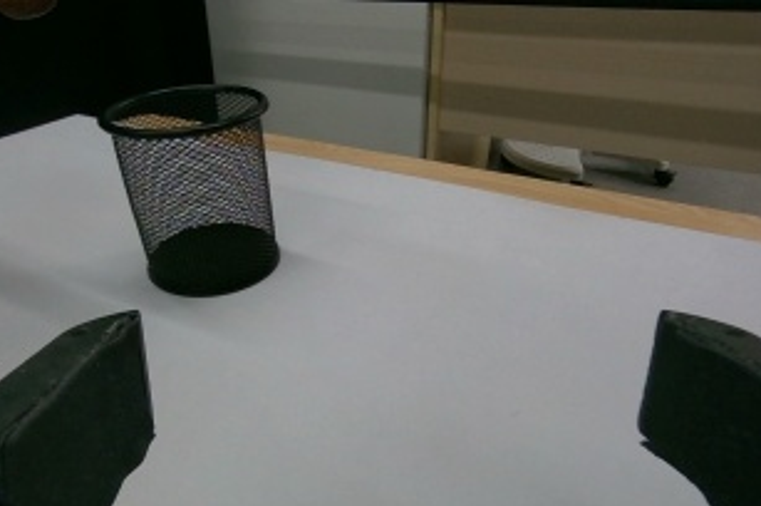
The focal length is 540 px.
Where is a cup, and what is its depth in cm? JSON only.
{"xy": [184, 130], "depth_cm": 25.8}
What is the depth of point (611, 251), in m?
0.344
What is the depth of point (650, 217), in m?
0.412
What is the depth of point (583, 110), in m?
1.320
